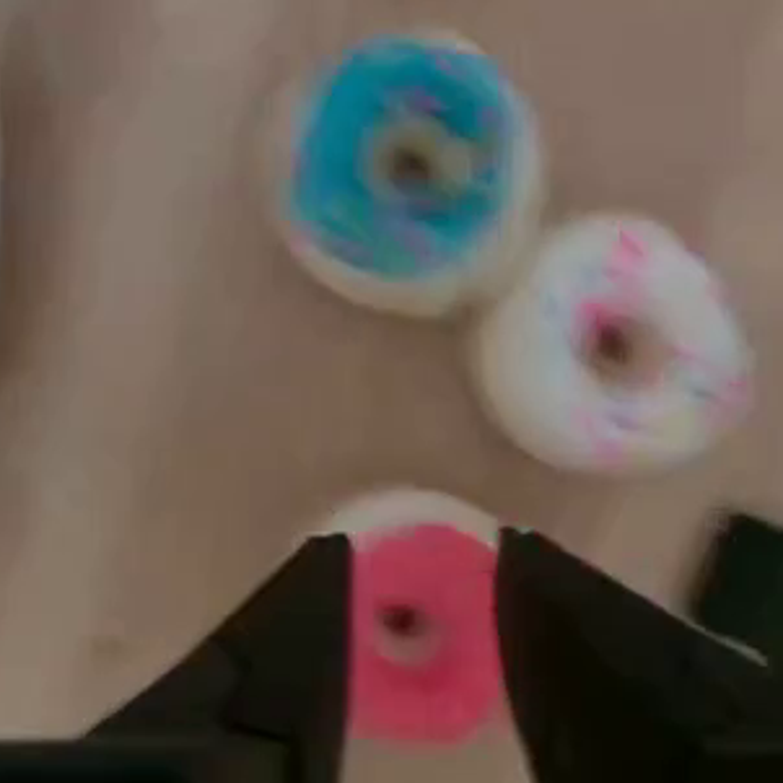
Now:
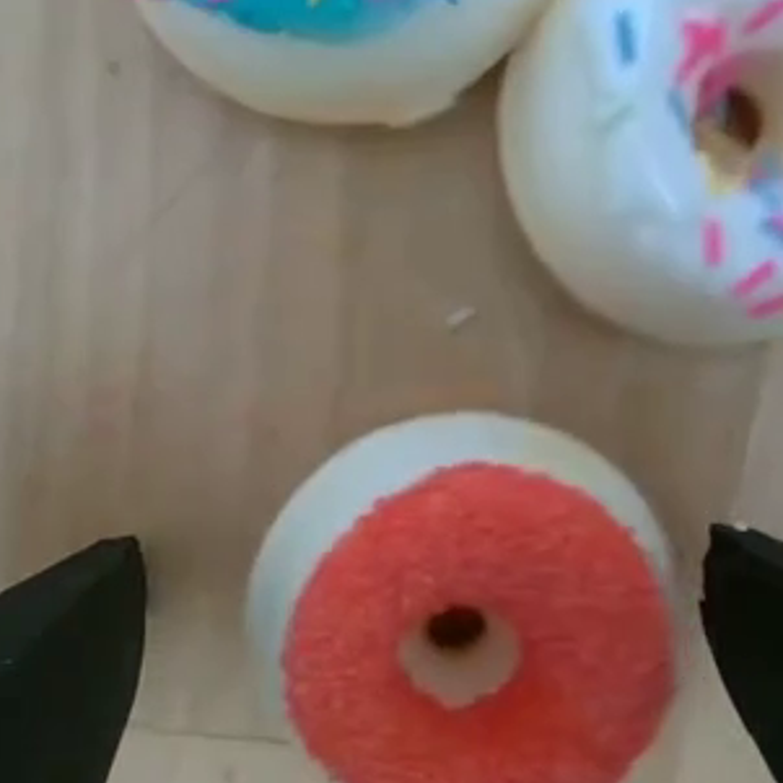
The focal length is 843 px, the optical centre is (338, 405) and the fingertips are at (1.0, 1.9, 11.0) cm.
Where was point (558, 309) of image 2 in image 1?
[497, 439]
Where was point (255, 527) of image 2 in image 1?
[294, 528]
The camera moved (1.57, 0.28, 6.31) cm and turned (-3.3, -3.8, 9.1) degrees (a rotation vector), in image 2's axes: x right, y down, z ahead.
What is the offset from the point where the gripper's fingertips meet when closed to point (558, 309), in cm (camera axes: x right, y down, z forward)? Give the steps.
In image 1: (497, 439)
Lens distortion: small
Corrected for the turn = (497, 439) rotated by (3.3, 3.8, -9.1) degrees = (555, 360)
Disparity in y = 360 - 309 = 51 px
Pixels from centre = 360 - 405 = -45 px
Depth = (focal length * move down - pixels from centre * move ahead) / disparity = (843 * 0.28 - (-45) * 6.31) / 51 = (236.04 - (-283.95)) / 51 = 519.99 / 51 = 10.2 cm
Right of the camera = (x - centre x) * depth / focal length = (558 - 338) * 10.2 / 843 = 2.7 cm
Down from the camera = (y - centre y) * depth / focal length = (309 - 405) * 10.2 / 843 = -1.2 cm
From the fingertips = (right, down, depth) - fingertips = (2.7, -1.2, 10.2) - (1.0, 1.9, 11.0) = (1.7, -3.1, -0.8) cm
Would the fingertips close on that exact spot? no
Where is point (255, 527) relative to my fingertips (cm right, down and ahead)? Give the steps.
In image 1: (294, 528)
Lens distortion: small
Corrected for the turn = (294, 528) rotated by (3.3, 3.8, -9.1) degrees = (366, 480)
Disparity in x = 366 - 255 = 111 px
Pixels from centre = 366 - 338 = 28 px
Depth = (focal length * move right - pixels from centre * move ahead) / disparity = (843 * 1.57 - 28 * 6.31) / 111 = (1323.51 - 176.68) / 111 = 1146.83 / 111 = 10.3 cm
Right of the camera = (x - centre x) * depth / focal length = (255 - 338) * 10.3 / 843 = -1.0 cm
Down from the camera = (y - centre y) * depth / focal length = (527 - 405) * 10.3 / 843 = 1.5 cm
From the fingertips = (right, down, depth) - fingertips = (-1.0, 1.5, 10.3) - (1.0, 1.9, 11.0) = (-2.0, -0.4, -0.7) cm
Would the fingertips close on that exact spot? maybe
